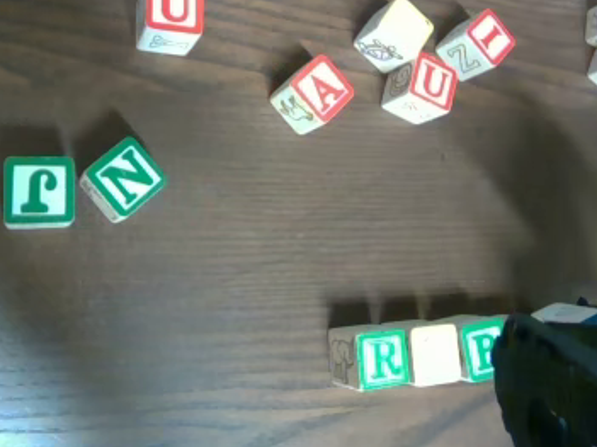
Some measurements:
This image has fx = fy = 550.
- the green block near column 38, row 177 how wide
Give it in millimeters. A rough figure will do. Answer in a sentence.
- The real width of the green block near column 38, row 177 is roughly 30 mm.
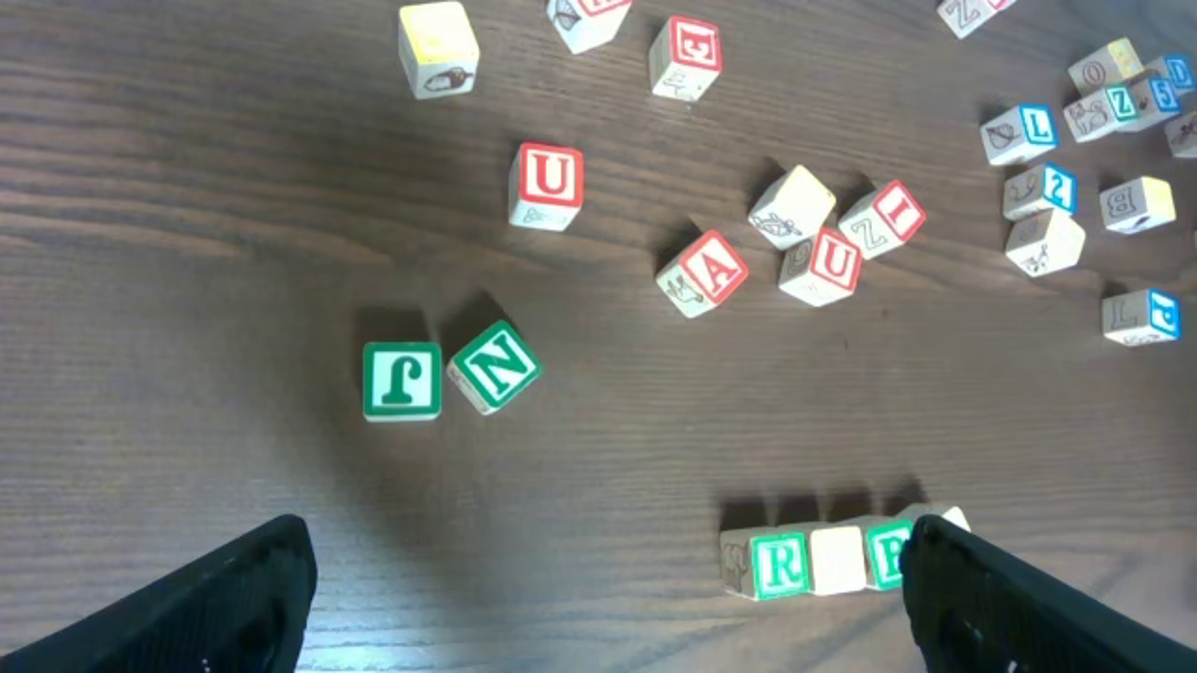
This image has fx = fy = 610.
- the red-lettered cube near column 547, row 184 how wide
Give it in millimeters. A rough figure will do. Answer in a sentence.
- The real width of the red-lettered cube near column 547, row 184 is roughly 34 mm.
